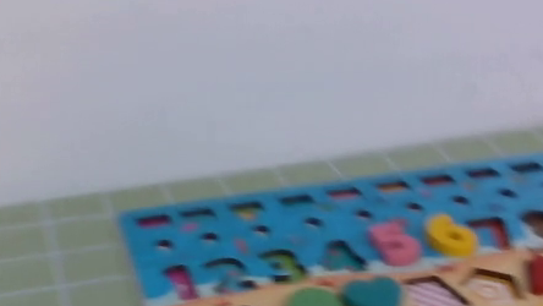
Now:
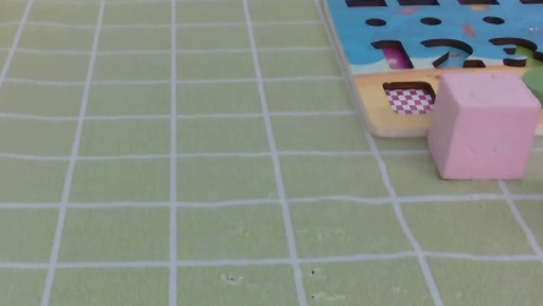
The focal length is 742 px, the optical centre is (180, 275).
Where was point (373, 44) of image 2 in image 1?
[164, 272]
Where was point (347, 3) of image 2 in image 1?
[139, 222]
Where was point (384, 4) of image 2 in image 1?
[170, 220]
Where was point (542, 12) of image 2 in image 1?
[299, 215]
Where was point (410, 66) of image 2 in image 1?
[196, 295]
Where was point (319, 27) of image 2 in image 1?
[117, 250]
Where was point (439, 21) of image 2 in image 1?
[217, 236]
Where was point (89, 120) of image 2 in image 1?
out of view
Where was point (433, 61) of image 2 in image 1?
[214, 287]
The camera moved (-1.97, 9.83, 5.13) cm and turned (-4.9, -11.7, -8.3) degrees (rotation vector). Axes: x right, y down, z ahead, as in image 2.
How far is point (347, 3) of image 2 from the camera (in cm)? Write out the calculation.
Same point in image 1: (139, 222)
Lens distortion: small
Corrected for the turn = (139, 222) rotated by (4.9, 11.7, 8.3) degrees = (304, 162)
Shift in y = 162 - 3 = 159 px
Pixels from centre = 162 - 275 = -113 px
Depth = (focal length · move down - pixels from centre · move ahead) / shift = (742 · 9.83 - (-113) · 5.13) / 159 = (7293.86 - (-579.69)) / 159 = 7873.55 / 159 = 49.5 cm
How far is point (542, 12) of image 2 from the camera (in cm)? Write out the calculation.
Same point in image 1: (299, 215)
Lens distortion: small
Corrected for the turn = (299, 215) rotated by (4.9, 11.7, 8.3) degrees = (477, 176)
Shift in y = 176 - 12 = 164 px
Pixels from centre = 176 - 275 = -99 px
Depth = (focal length · move down - pixels from centre · move ahead) / shift = (742 · 9.83 - (-99) · 5.13) / 164 = (7293.86 - (-507.87)) / 164 = 7801.73 / 164 = 47.6 cm
